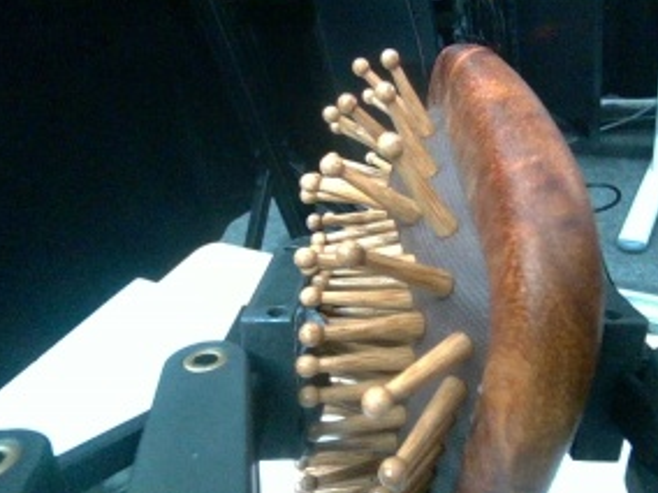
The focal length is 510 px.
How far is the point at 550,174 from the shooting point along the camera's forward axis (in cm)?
5.9

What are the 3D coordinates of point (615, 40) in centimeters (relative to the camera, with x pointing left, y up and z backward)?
(-90.6, 65.3, -151.8)

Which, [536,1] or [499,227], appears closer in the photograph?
[499,227]

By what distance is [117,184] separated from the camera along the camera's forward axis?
1191mm

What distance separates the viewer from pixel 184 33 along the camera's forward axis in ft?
4.14

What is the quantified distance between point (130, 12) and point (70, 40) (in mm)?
158

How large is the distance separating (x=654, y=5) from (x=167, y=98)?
4.593 ft

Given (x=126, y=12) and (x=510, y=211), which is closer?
(x=510, y=211)

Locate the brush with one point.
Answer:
(483,308)

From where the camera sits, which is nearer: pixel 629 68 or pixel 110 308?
pixel 110 308

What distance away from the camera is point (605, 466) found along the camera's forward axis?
263 mm

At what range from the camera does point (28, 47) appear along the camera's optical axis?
1.00 meters

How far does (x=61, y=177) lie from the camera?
3.575 ft

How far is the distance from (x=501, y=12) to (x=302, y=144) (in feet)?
2.55

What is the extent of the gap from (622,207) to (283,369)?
157.8 centimetres

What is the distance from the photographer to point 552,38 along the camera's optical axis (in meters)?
1.48

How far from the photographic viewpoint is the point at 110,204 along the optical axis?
1185 millimetres

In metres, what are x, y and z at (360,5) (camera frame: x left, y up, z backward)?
(-0.075, 0.559, -1.167)
